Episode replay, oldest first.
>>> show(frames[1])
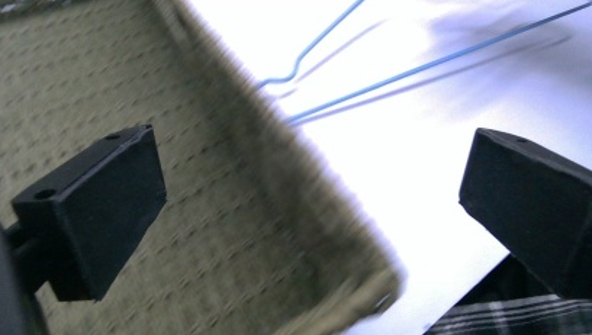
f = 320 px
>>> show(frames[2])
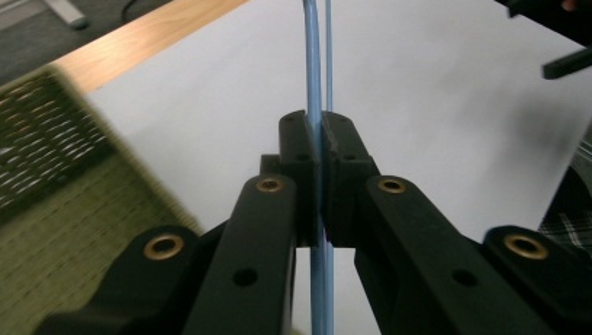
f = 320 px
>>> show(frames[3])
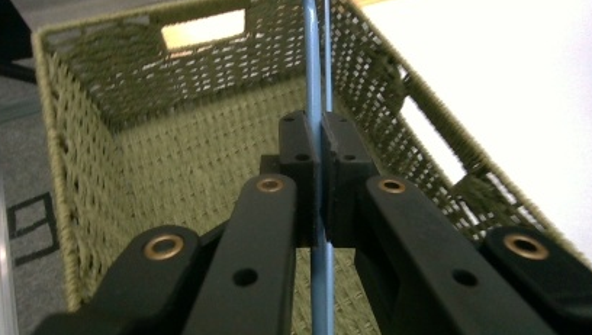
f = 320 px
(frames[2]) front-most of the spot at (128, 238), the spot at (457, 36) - the spot at (128, 238)
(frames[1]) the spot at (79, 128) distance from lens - 24 centimeters
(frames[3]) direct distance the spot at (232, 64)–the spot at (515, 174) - 33 centimeters
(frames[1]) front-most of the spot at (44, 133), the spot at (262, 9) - the spot at (44, 133)
